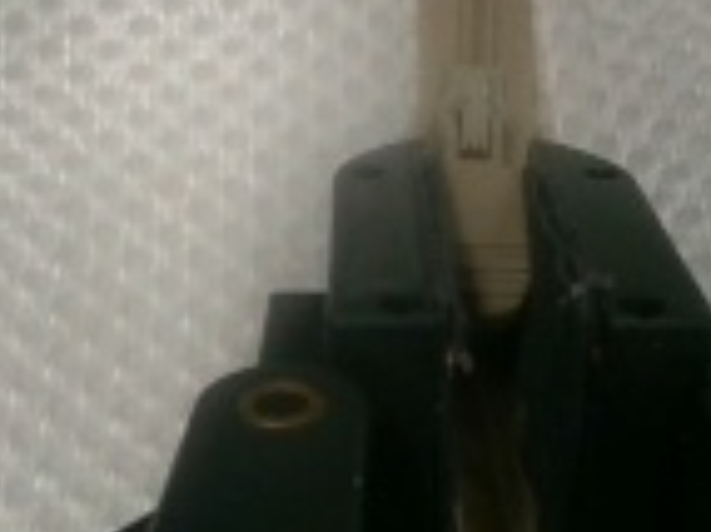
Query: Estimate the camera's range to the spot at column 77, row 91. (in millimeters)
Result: 118 mm.
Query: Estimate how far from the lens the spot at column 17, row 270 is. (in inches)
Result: 4.5 in.
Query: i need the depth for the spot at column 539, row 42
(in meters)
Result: 0.104 m.
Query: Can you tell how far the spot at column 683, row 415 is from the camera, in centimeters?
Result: 7.2 cm.
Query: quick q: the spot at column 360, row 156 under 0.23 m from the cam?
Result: Yes.
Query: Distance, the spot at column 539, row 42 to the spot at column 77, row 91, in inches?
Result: 2.0 in.
